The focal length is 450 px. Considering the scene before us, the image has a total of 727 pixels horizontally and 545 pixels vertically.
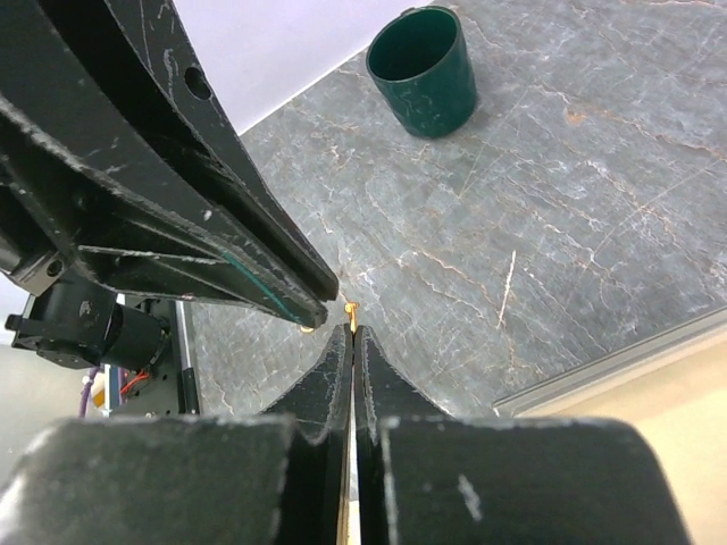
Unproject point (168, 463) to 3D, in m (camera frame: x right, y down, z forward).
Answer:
(-0.014, 0.014, 0.032)

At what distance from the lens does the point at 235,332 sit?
1.518 feet

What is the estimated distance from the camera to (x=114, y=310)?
432mm

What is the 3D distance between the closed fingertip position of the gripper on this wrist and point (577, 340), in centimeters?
23.1

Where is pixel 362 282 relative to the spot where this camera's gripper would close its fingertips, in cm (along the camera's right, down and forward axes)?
(0.3, -1.3, 26.8)

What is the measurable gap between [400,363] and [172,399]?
0.245 m

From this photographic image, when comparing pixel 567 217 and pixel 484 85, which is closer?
pixel 567 217

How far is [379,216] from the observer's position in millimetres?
440

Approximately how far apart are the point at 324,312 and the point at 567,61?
397 mm

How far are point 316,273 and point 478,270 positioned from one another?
9.69 inches

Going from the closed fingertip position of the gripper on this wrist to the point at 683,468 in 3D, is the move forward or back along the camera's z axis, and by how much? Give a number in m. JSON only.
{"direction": "forward", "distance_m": 0.082}

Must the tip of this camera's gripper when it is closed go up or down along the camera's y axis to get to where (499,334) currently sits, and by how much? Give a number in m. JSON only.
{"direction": "down", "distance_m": 0.026}

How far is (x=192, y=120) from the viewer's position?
0.122 metres

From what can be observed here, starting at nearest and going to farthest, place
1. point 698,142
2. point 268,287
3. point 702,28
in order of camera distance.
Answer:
1. point 268,287
2. point 698,142
3. point 702,28

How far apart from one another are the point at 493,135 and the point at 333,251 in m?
0.190

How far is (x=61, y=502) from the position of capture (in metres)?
0.031

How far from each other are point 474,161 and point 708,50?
0.200 meters

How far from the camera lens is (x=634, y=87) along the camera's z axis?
14.70 inches

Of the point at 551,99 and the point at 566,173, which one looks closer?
the point at 566,173

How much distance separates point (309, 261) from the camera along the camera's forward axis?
15.1 cm

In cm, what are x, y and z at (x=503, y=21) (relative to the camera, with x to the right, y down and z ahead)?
(15.2, -27.0, 47.0)

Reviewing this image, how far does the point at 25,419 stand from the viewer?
1.836 ft

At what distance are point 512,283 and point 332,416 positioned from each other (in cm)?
30.5

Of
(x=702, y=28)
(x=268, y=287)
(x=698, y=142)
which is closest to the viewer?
(x=268, y=287)

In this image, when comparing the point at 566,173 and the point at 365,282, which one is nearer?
the point at 566,173

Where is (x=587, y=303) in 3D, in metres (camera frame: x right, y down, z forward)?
(0.166, 0.022, 0.323)

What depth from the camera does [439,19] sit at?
1.314 ft
